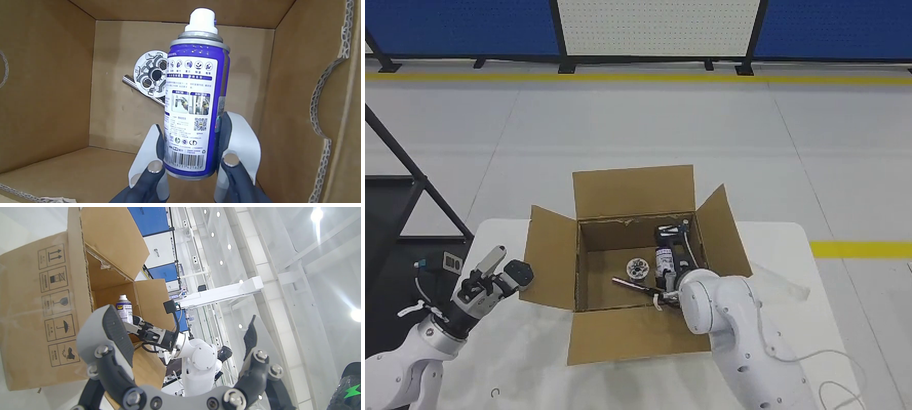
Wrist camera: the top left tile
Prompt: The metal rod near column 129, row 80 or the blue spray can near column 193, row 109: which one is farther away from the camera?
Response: metal rod

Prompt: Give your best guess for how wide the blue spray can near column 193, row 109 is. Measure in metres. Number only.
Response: 0.039

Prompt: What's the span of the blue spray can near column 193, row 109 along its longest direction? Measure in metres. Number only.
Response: 0.111

